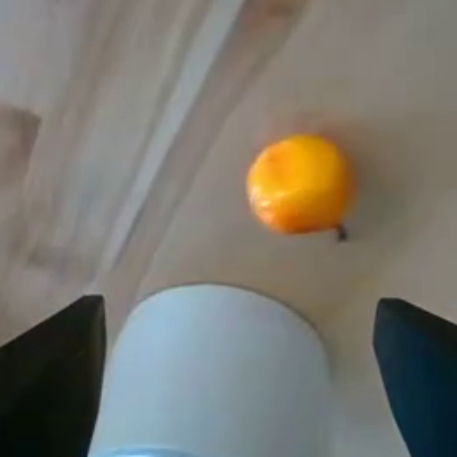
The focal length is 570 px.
Input: Estimate the yellow-orange round fruit seen at 300,174's real width, not how big it looks in the image. Use cm. Roughly is fine. Number only.
Output: 3
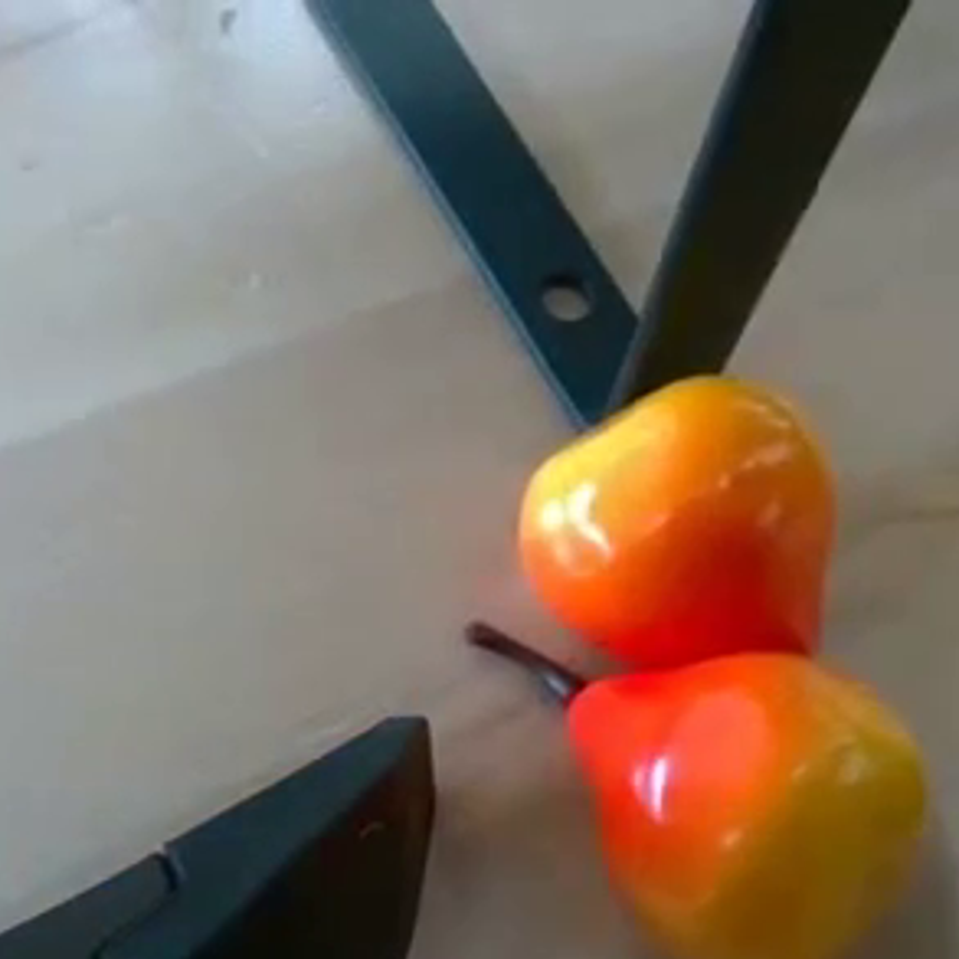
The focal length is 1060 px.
Input: Estimate the small orange-yellow pear-shaped toy fruit seen at 679,508's real width, not how big it looks in the image. Use cm. Roughly is fine. Number only.
Output: 3
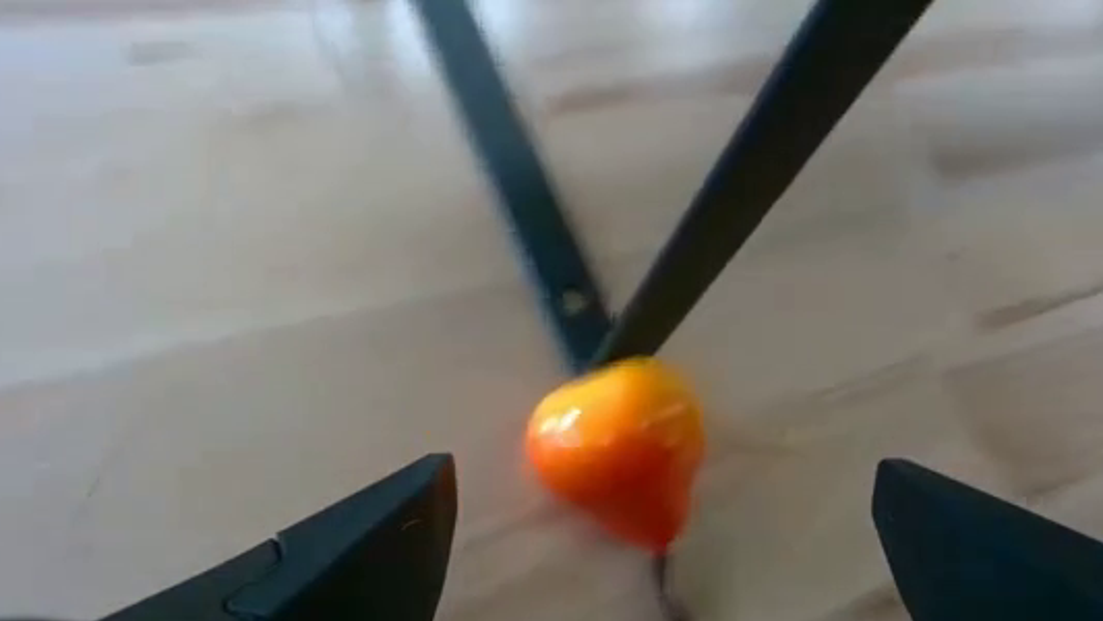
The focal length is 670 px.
Input: Estimate the orange fruit seen at 617,437's real width, not how big it looks in the image. Use cm. Roughly is fine. Number only.
Output: 3
